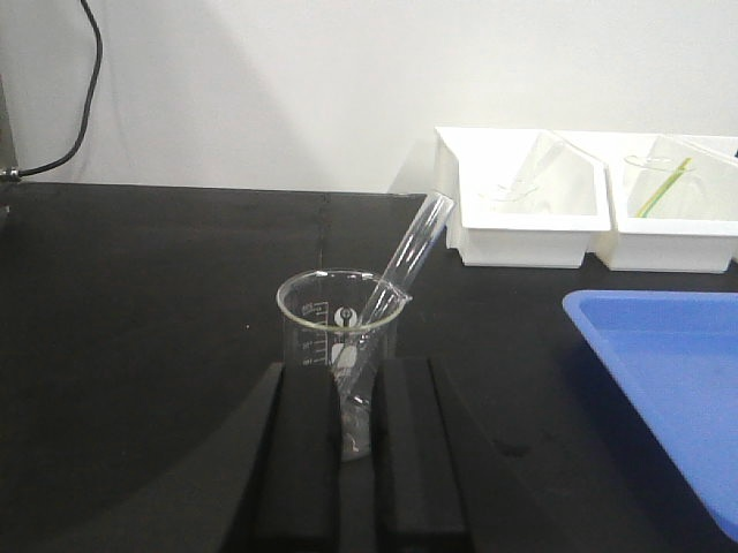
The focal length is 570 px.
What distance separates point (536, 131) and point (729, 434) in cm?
47.7

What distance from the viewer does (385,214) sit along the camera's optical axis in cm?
77.1

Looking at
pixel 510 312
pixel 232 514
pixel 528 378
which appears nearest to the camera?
pixel 232 514

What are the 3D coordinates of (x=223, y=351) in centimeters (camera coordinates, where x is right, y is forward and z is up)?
(-10.5, 46.0, -7.7)

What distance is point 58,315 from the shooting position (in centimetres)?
50.1

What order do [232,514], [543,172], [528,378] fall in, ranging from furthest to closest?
1. [543,172]
2. [528,378]
3. [232,514]

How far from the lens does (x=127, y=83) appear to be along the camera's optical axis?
787 mm

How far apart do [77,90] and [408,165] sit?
471 mm

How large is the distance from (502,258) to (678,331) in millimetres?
181

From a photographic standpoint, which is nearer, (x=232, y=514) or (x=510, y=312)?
(x=232, y=514)

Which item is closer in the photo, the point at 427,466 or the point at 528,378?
the point at 427,466

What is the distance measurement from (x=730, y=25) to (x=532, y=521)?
930 millimetres

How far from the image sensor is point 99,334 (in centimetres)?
47.6

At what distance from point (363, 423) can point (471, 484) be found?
11.48 inches

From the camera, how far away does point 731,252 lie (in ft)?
2.016

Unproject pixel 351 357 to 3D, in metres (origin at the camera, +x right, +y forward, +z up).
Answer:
(-0.002, 0.336, -0.060)

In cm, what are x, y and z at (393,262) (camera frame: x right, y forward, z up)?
(2.6, 36.6, -0.4)

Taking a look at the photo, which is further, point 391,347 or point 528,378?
point 528,378

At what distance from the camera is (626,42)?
78.4cm

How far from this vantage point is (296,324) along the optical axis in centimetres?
32.6

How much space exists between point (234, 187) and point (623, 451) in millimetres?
635

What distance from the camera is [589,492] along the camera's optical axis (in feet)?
1.122

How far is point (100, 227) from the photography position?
687mm
